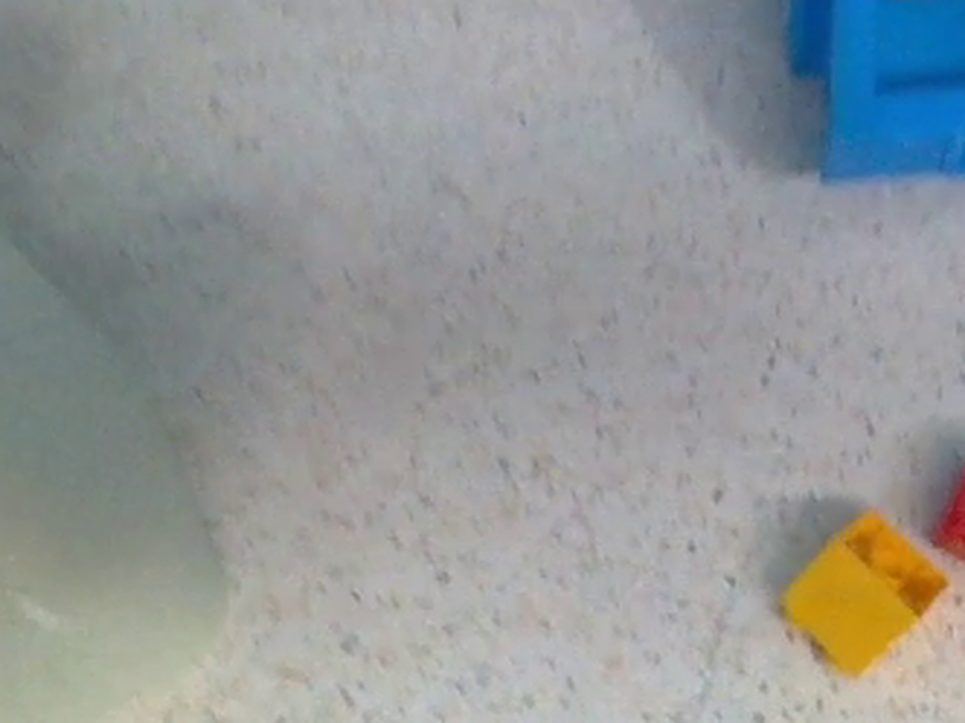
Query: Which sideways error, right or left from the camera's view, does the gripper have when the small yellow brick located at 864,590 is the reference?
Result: left
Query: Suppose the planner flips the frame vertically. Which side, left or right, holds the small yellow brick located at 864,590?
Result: right
